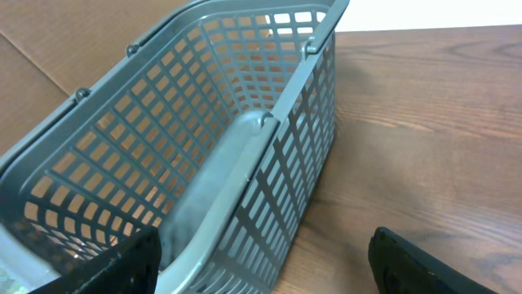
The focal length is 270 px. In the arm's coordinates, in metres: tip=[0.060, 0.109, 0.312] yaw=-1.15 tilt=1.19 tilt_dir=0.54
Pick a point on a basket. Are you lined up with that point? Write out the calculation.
Basket: at (180, 149)
Spot straight below the gripper: below the image
Offset right in the image ≈ -0.220 m
Offset up in the image ≈ 0.275 m
Image right, in the arm's axes = (cos(yaw), sin(yaw)) = (cos(-1.15), sin(-1.15)) = (0.408, -0.913)
Image up, in the arm's axes = (-sin(yaw), cos(yaw)) = (0.913, 0.408)
Move = offset right × image right + offset up × image up = -0.220 × (0.408, -0.913) + 0.275 × (0.913, 0.408) = (0.161, 0.313) m
Target = tip + move = (0.060, 0.109) + (0.161, 0.313) = (0.221, 0.422) m
Distance to move = √(0.161² + 0.313²) = 0.352 m
Lined up (within 0.02 m)? 0.352 ≥ 0.02, so no
